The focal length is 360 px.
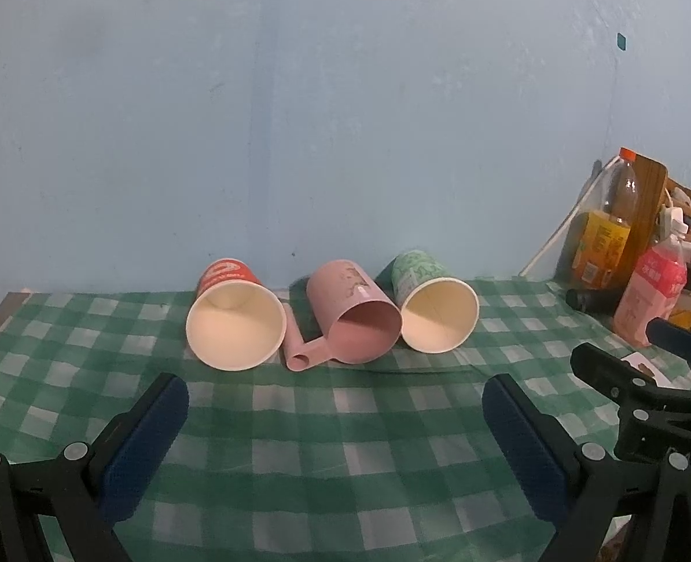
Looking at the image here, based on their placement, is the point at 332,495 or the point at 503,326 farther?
the point at 503,326

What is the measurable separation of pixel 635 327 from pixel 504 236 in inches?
10.20

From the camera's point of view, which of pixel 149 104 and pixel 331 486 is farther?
pixel 149 104

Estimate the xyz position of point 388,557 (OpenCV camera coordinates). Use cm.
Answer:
(2.9, 17.8, 17.8)

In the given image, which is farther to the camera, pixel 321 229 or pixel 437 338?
pixel 321 229

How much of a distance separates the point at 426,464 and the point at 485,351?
18.1cm

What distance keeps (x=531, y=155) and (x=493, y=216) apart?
0.11 meters

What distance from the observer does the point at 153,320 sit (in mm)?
353

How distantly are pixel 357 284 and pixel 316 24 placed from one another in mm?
279

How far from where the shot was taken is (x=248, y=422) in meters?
0.26

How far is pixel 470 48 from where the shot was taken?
35.3 cm

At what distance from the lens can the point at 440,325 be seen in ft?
1.32

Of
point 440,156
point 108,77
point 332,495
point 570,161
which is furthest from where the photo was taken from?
point 570,161

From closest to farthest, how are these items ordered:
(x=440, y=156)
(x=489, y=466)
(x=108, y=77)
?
1. (x=489, y=466)
2. (x=108, y=77)
3. (x=440, y=156)

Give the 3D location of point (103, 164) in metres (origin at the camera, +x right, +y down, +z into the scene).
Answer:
(-0.269, -0.129, 0.314)

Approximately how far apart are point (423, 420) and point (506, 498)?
0.10 meters

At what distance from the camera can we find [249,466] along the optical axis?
0.23 metres

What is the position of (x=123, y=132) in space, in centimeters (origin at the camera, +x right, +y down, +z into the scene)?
(-23.9, -16.0, 30.6)

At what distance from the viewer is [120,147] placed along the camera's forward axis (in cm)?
31.2

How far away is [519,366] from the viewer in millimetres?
365

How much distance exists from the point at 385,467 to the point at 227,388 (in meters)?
0.15

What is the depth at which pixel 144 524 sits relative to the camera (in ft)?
0.54

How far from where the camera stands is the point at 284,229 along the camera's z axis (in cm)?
41.6
